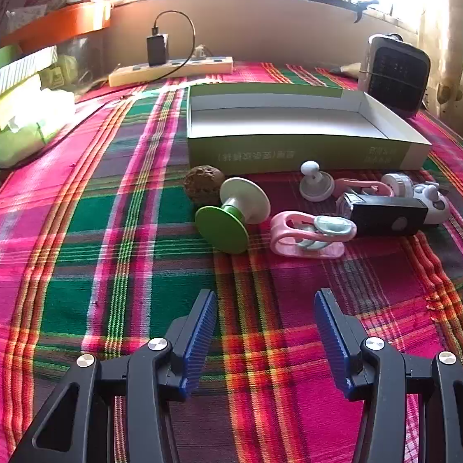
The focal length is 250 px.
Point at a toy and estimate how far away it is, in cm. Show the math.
Pixel: (245, 204)
Opposite edges: (209, 243), (260, 188)
Size in pixels = sqrt((260 - 209)^2 + (243 - 188)^2) = 75 px
Actual size: about 4.2 cm
Distance from the camera = focal length * actual size / size in pixels = 250 * 4.2 / 75 = 14.0 cm
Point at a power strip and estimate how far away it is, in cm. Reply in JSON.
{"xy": [213, 64], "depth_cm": 39.8}
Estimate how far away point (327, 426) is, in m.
0.087
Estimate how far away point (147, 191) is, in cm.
17.7
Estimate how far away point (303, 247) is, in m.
0.148
